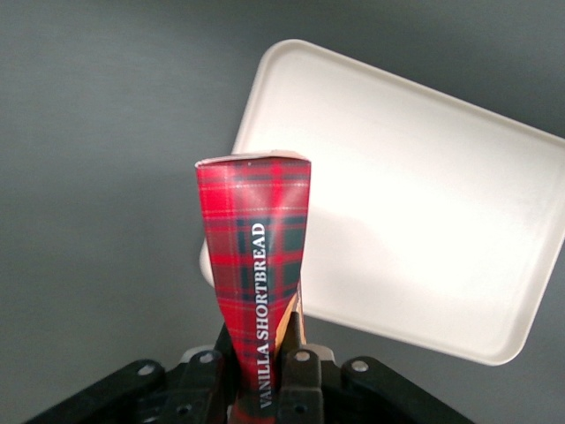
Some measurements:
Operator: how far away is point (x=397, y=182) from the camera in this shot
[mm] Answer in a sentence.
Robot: Relative to the camera, point (x=397, y=182) sits at a depth of 372 mm.
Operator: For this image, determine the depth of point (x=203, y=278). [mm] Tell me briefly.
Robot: The camera's distance to point (x=203, y=278) comes out to 365 mm.
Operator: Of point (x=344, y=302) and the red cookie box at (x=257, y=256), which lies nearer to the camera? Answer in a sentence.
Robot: From the camera's viewpoint, the closer of point (x=344, y=302) and the red cookie box at (x=257, y=256) is the red cookie box at (x=257, y=256).
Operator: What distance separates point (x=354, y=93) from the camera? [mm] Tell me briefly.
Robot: The distance between the lens and point (x=354, y=93) is 358 mm.
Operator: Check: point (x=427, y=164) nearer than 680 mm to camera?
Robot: Yes.
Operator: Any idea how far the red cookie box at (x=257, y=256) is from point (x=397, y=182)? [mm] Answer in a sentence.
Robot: The distance of the red cookie box at (x=257, y=256) from point (x=397, y=182) is about 284 mm.
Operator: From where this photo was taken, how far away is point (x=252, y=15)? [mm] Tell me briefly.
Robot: Point (x=252, y=15) appears at a camera distance of 345 mm.
